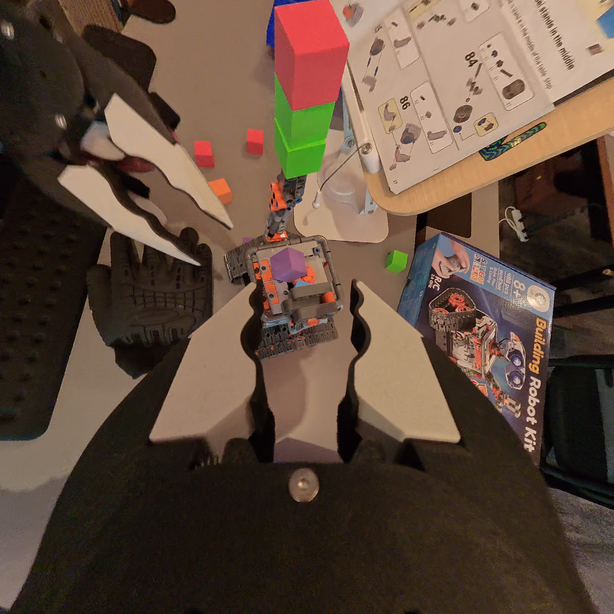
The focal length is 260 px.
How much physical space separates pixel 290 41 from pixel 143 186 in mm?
225

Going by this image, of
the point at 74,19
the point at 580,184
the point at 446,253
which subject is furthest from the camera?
the point at 580,184

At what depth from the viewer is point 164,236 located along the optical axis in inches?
7.96

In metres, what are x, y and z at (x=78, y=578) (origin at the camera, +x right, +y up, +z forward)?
(-0.035, -0.041, 0.039)

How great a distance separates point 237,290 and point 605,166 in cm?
199.5

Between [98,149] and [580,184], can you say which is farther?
[580,184]

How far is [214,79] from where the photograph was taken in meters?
0.460

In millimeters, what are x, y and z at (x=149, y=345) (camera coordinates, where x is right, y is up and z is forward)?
(-198, -48, 325)

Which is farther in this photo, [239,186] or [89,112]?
[239,186]

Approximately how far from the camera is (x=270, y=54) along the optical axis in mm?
500

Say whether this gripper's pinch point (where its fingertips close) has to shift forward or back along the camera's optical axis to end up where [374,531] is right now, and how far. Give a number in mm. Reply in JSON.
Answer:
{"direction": "back", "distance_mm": 109}

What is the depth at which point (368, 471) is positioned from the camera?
52mm

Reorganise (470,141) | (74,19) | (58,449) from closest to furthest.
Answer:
(470,141)
(58,449)
(74,19)

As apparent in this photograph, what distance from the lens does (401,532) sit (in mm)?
44

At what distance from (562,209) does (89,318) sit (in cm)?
282.1

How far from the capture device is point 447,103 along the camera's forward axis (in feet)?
0.770

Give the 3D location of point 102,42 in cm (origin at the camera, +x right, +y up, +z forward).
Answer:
(-32.2, 41.7, 40.6)

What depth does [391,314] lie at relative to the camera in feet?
0.339

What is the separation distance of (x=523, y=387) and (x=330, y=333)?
29.3 centimetres

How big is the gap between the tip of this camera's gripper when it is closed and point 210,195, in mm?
112

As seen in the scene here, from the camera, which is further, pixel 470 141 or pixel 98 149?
pixel 470 141

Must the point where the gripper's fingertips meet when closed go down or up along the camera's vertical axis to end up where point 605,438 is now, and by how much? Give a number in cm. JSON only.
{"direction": "down", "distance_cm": 49.7}

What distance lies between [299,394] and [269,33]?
607mm

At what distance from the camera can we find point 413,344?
8.9cm

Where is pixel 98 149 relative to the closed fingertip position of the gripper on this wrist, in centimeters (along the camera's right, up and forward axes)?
(-15.5, 10.2, 3.9)

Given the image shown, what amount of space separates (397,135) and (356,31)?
0.443ft

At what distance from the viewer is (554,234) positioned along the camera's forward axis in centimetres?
205.2
